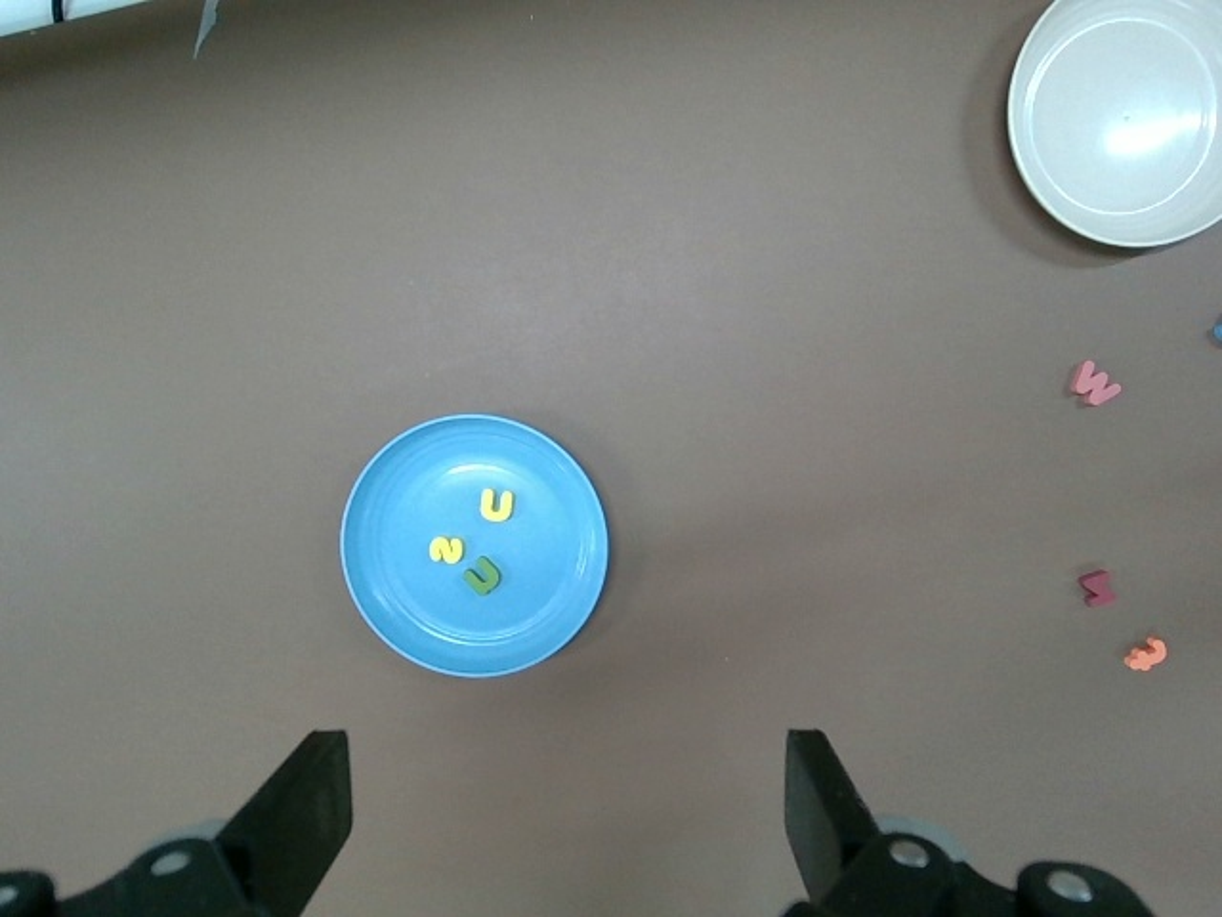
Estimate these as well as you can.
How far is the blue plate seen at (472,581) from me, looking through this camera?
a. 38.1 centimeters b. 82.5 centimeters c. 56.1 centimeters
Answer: c
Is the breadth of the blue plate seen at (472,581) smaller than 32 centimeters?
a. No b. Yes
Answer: b
